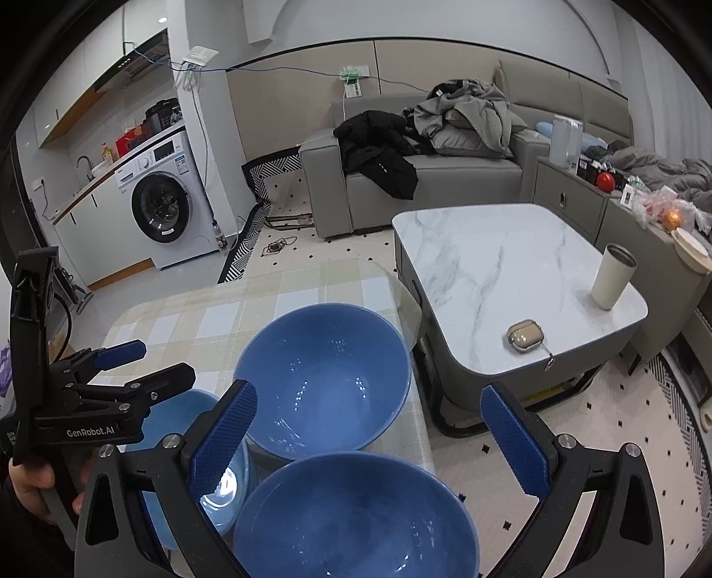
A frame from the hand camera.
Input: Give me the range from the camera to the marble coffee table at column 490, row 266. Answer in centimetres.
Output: Approximately 62.5 cm.
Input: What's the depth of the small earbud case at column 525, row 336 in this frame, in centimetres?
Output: Estimated at 43.6 cm.
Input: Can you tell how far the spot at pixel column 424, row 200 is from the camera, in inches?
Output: Around 54.8 in.
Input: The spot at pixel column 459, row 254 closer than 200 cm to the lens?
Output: Yes
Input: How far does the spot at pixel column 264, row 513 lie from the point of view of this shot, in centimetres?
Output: Somewhere near 16.4 cm.
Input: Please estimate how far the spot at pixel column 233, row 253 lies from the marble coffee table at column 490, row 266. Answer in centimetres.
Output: About 156.4 cm apart.
